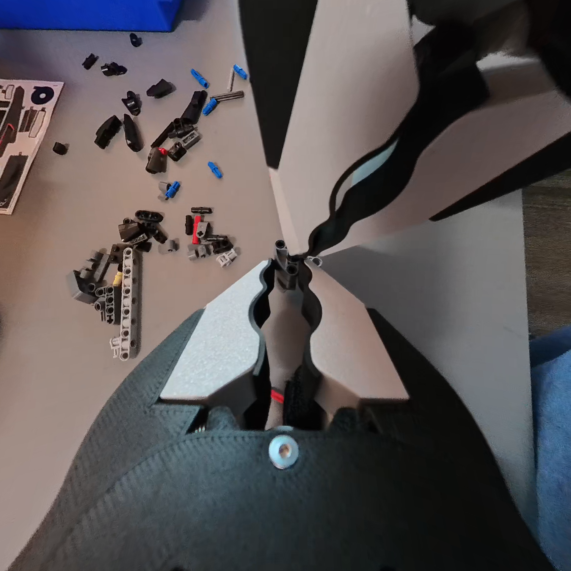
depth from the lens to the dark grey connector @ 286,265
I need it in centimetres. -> About 13.7 cm
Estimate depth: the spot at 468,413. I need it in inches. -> About 2.4 in
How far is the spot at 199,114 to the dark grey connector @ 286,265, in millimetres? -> About 188 mm
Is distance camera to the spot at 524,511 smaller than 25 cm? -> Yep
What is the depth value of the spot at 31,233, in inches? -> About 8.4 in
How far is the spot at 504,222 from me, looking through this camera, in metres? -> About 0.173 m
